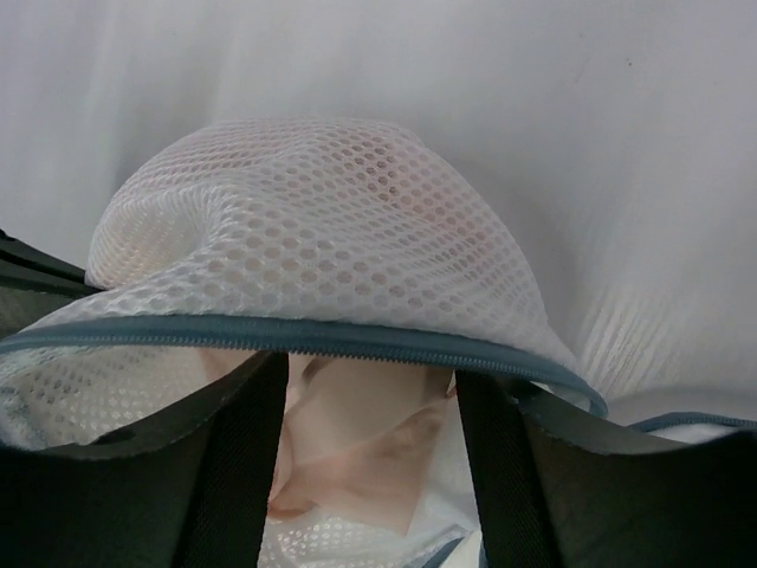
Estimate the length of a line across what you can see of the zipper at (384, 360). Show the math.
Actual span ≈ 12.1 cm
Edge pixels: (48, 327), (582, 380)
Span in the image = sqrt((582 - 48)^2 + (380 - 327)^2) = 537 px
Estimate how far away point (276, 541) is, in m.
0.166
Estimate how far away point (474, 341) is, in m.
0.098
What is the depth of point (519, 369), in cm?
10.0
